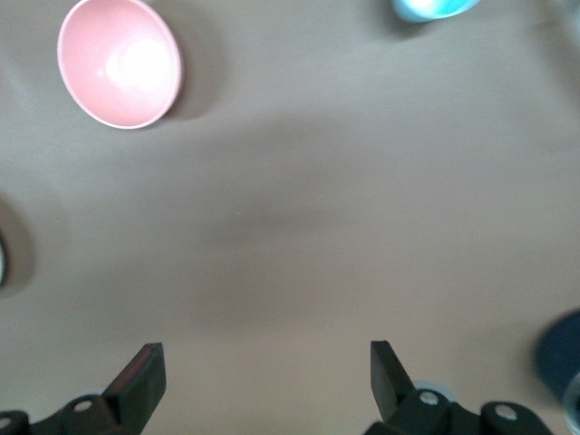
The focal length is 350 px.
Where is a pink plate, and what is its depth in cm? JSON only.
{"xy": [120, 59], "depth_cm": 41.0}
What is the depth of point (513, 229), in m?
0.444
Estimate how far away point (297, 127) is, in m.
0.430
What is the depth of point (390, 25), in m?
0.384
